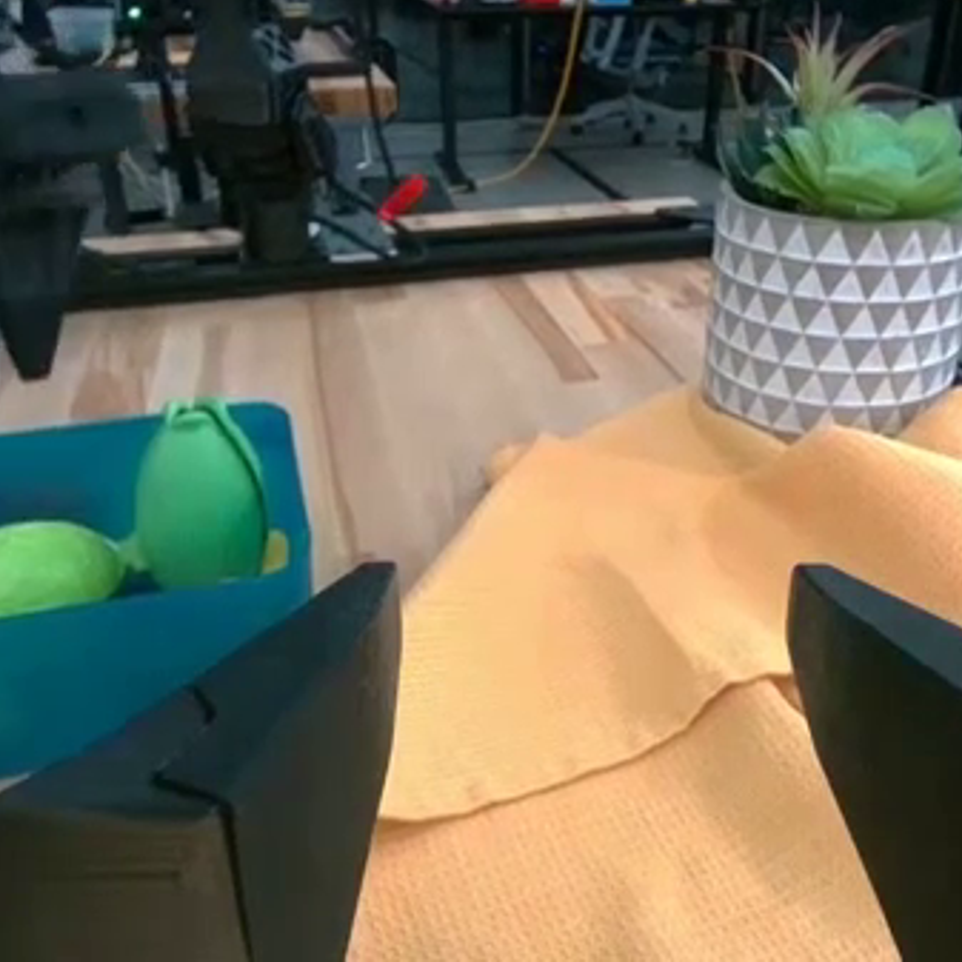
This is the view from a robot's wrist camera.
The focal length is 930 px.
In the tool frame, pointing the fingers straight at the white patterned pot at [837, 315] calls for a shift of 130 millimeters to the right and 39 millimeters down.
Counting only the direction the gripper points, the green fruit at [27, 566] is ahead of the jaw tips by 185 millimeters.
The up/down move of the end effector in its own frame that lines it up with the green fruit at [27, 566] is 94 millimeters down.
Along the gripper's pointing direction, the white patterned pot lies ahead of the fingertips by 328 millimeters.
